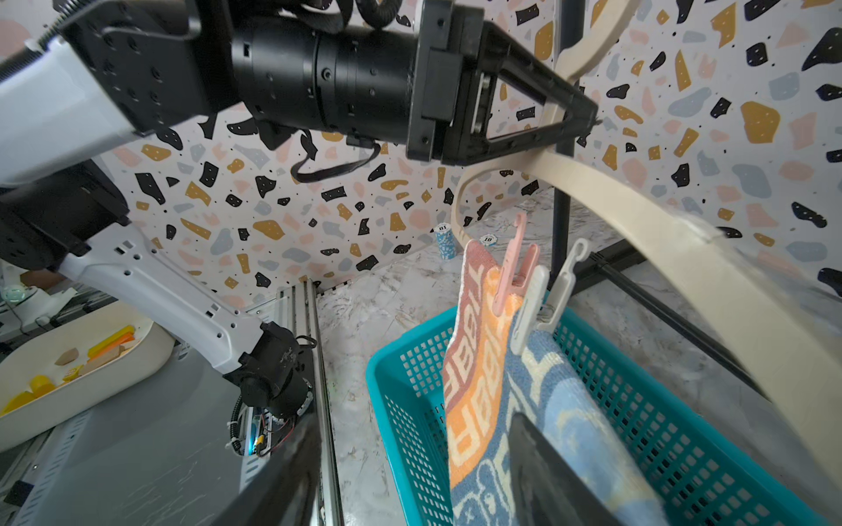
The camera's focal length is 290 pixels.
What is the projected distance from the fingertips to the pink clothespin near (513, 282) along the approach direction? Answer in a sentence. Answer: Ignoring sideways offset, the pink clothespin near (513, 282) is ahead of the fingertips along the tool axis by 12.3 cm.
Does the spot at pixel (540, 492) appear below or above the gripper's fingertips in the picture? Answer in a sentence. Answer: In the picture, the spot at pixel (540, 492) is below the gripper's fingertips.
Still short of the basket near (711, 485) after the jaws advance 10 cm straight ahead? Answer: Nope.
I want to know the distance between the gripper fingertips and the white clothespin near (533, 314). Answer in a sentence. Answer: Measured from the fingertips, the white clothespin near (533, 314) is 11.0 cm away.
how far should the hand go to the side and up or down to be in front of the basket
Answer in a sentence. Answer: In the wrist camera view, aligning the jaws with the basket takes a move of 25.1 cm to the right and 18.2 cm down.
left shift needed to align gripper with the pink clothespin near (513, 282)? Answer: Nope.
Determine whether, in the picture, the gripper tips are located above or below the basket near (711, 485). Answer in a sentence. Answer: The gripper tips appear above the basket near (711, 485) in the picture.
